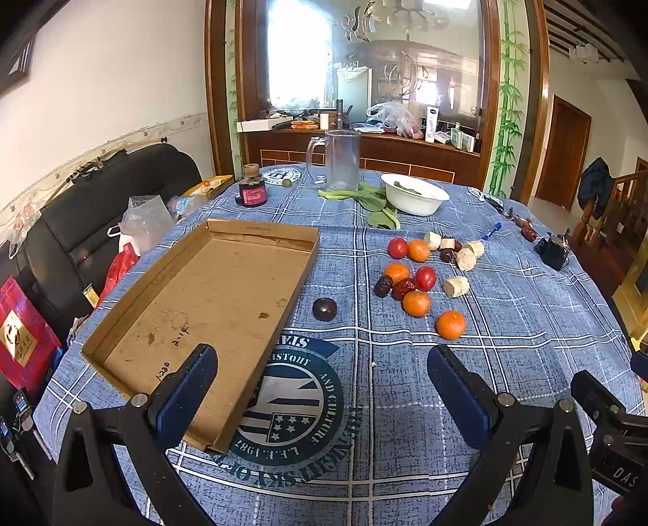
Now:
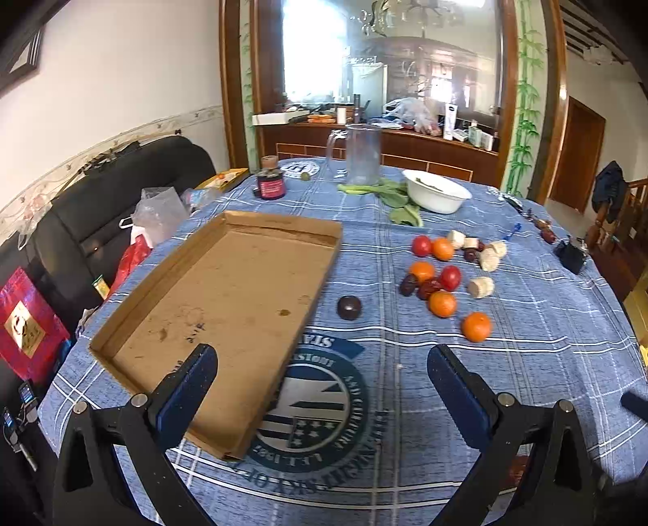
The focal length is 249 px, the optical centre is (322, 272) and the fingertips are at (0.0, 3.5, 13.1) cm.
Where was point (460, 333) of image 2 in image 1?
[434, 331]
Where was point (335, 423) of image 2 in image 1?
[311, 418]
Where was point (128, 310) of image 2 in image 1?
[117, 316]
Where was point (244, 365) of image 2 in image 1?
[226, 365]
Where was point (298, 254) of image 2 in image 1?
[277, 259]
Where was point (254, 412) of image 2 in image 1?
[234, 408]
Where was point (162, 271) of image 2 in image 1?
[148, 279]
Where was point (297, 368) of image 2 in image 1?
[275, 367]
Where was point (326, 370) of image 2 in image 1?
[302, 368]
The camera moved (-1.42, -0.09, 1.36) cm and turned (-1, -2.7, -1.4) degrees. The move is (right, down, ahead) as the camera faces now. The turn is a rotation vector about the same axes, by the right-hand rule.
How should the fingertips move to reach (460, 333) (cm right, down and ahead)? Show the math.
In image 1: (434, 331)
Lens distortion: too large to triangulate
Depth ~ 23.7 cm
Right of the camera ~ 15.1 cm
Down from the camera ~ 6.7 cm
From the fingertips = (right, down, depth) - fingertips = (15.1, 6.7, 23.7) - (0.0, 3.5, 13.1) = (15.1, 3.2, 10.6) cm
Between the fingers? no
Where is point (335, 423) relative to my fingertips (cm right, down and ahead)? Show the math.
In image 1: (311, 418)
Lens distortion: too large to triangulate
Depth ~ 17.3 cm
Right of the camera ~ 1.0 cm
Down from the camera ~ 12.1 cm
From the fingertips = (right, down, depth) - fingertips = (1.0, 12.1, 17.3) - (0.0, 3.5, 13.1) = (1.0, 8.6, 4.2) cm
Between the fingers? no
